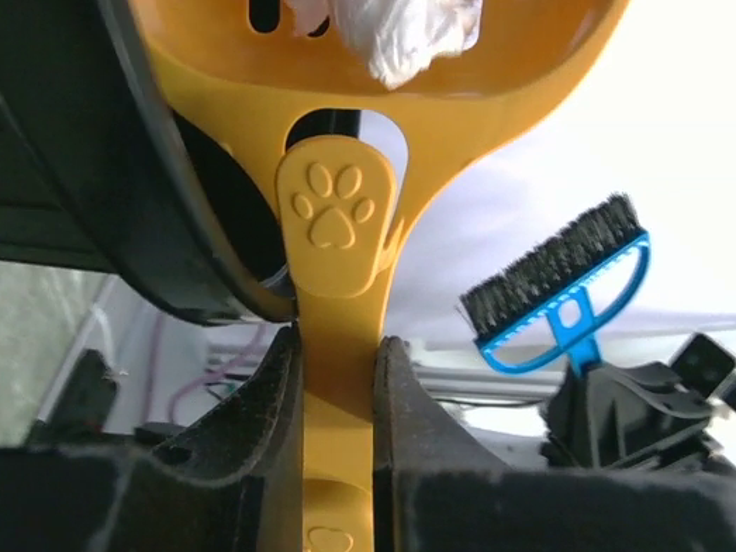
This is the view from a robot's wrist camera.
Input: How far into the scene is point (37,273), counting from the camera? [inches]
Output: 18.5 inches
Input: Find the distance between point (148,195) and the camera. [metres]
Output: 0.075 metres
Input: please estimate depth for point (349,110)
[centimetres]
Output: 11.2 centimetres
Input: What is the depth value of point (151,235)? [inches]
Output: 3.2 inches
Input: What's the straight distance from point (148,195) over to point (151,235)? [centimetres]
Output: 0.8 centimetres
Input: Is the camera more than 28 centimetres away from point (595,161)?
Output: yes
